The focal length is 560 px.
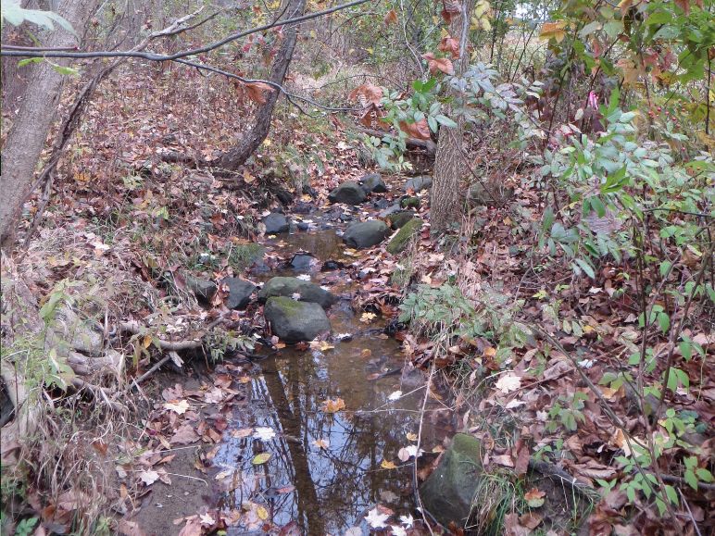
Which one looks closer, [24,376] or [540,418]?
[24,376]

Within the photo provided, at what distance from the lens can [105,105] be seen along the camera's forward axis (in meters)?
8.31

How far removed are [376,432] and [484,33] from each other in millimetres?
7159

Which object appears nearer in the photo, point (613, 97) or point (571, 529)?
point (613, 97)

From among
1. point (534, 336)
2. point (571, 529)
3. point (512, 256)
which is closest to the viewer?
point (571, 529)

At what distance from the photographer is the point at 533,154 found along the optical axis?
6.23 m

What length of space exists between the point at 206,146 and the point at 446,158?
406cm

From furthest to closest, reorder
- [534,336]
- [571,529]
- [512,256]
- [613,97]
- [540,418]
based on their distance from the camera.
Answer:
[512,256] > [534,336] > [540,418] > [571,529] > [613,97]

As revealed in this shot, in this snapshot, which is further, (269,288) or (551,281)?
(269,288)

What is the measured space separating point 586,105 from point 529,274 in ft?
5.68

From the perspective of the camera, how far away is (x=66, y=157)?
6.41 meters

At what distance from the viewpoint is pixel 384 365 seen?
515 cm

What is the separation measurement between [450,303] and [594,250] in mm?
2235

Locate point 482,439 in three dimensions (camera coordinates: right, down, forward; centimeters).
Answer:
(83, 113, 369)

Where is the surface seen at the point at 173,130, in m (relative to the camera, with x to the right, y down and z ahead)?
(-2.80, -2.09, 8.53)

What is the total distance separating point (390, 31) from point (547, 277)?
315 inches

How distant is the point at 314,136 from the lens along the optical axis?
35.4 ft

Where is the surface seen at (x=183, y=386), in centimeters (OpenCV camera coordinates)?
(-144, 98, 464)

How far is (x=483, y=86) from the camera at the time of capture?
3133mm

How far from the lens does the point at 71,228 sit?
17.8ft

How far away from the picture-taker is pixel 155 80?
32.1 ft

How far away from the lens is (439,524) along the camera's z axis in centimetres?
342

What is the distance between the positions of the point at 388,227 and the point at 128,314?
4.47 metres
